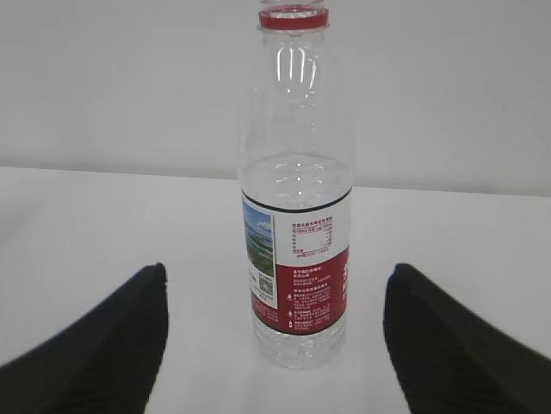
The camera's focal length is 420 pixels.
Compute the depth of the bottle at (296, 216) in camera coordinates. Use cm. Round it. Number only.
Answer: 21
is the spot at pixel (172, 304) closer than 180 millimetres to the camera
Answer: No
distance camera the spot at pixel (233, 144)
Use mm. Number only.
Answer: 485
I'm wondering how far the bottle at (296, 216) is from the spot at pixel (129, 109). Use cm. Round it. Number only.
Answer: 34
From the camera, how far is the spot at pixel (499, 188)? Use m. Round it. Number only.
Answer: 0.46
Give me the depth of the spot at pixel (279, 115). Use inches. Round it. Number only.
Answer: 8
